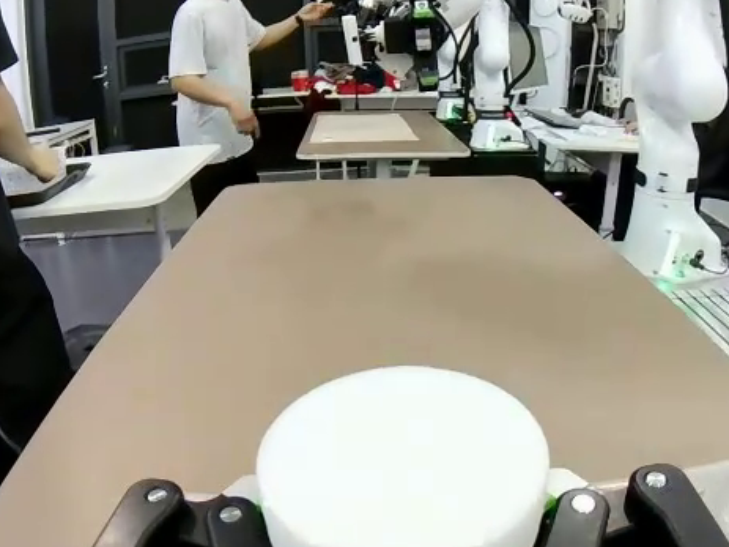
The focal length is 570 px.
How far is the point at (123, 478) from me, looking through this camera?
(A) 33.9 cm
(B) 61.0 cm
A
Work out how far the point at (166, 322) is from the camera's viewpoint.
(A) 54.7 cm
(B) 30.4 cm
A
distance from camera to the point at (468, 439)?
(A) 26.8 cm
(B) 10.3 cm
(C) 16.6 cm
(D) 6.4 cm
B
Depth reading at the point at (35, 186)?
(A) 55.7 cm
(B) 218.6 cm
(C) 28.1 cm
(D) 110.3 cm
D
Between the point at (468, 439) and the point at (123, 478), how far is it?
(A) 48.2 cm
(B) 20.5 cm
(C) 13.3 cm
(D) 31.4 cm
D
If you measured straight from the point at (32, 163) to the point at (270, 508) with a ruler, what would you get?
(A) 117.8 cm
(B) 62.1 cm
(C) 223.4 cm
A
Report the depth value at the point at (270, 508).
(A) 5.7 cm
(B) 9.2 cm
B
